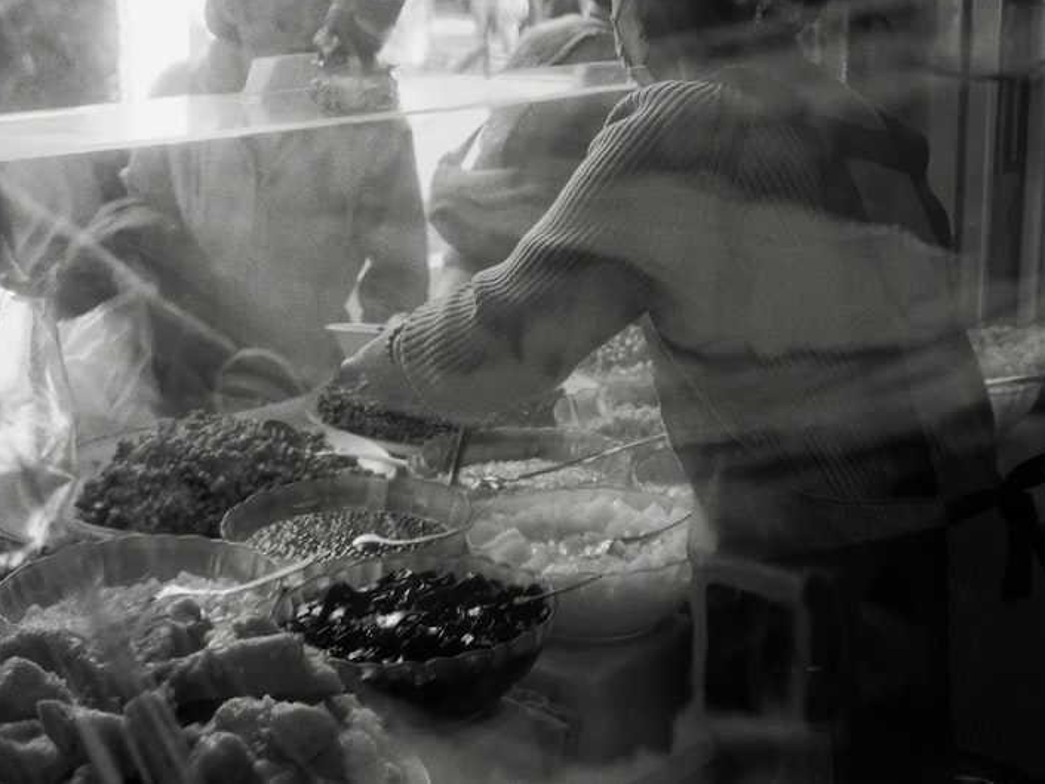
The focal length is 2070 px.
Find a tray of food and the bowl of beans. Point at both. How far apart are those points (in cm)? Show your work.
Tray of food: pixel (205, 472), depth ≈ 220.7 cm
Bowl of beans: pixel (427, 626), depth ≈ 187.5 cm
Offset in the image plane ≈ 28.1 cm
Depth offset = 220.7 - 187.5 = 33.2 cm
Straight-line distance = sqrt(offset in the image plane^2 + depth offset^2) = sqrt(28.1^2 + 33.2^2) = 43.5 cm
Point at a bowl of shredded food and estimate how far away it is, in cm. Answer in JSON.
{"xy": [129, 581], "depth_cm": 196.9}
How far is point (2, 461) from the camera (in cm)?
154.7
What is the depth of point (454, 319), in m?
2.053
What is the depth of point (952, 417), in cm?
210.6
